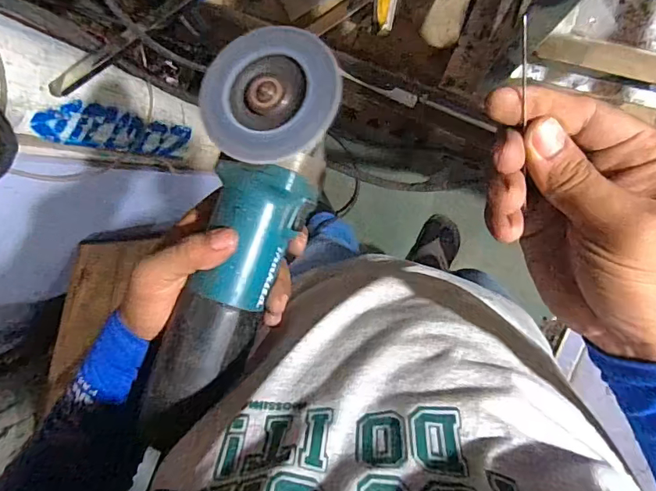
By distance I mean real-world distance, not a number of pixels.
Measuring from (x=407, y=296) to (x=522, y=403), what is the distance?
0.124m

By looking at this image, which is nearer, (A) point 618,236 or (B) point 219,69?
(A) point 618,236

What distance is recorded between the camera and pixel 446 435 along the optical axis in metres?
0.260

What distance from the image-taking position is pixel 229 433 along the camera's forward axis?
0.886 feet

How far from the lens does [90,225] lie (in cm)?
107.3

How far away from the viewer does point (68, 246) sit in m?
1.057

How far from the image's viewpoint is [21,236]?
940 millimetres

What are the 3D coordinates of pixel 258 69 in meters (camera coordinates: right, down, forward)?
(-0.048, -0.123, 0.314)

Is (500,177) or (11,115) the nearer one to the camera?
(500,177)

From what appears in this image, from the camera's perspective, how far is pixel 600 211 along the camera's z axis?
20.4 cm

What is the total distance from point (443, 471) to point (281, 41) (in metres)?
0.270

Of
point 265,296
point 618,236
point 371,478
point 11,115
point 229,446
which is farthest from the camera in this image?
point 11,115

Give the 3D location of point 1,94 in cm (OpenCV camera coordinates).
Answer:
(-45.0, -21.2, 63.5)

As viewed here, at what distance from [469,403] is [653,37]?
0.521 metres

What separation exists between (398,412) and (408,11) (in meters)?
0.504

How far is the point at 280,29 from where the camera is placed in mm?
312

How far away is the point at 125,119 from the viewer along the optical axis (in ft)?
2.934

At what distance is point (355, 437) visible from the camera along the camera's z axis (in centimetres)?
26.4

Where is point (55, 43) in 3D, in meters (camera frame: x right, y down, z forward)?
(-0.441, -0.330, 0.732)

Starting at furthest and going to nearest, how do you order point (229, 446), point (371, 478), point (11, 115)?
point (11, 115) > point (229, 446) > point (371, 478)

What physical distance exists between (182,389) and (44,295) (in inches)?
36.58

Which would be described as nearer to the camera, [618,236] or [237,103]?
[618,236]

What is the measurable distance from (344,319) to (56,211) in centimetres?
86.3
